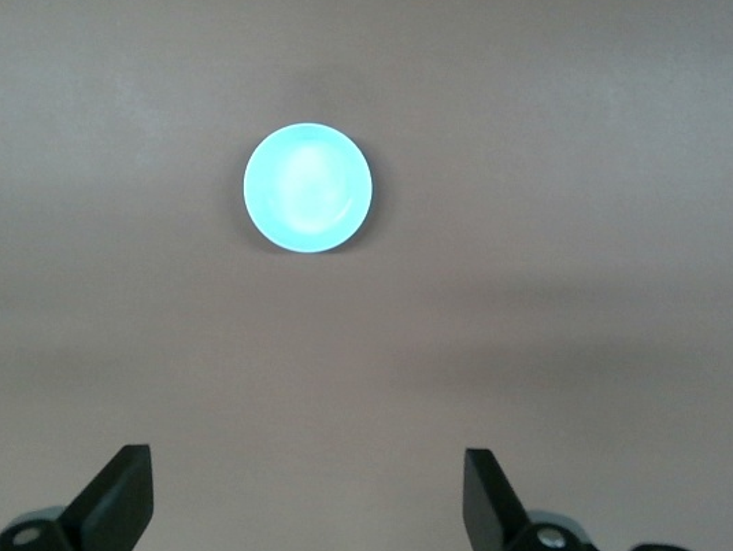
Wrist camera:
[request] Give the depth of pixel 693,225 relative to the camera. (in m) Round it.
[reply] around 0.56 m
[request] Point to the blue bowl. Not visible? Then just say not visible.
[reply] 307,188
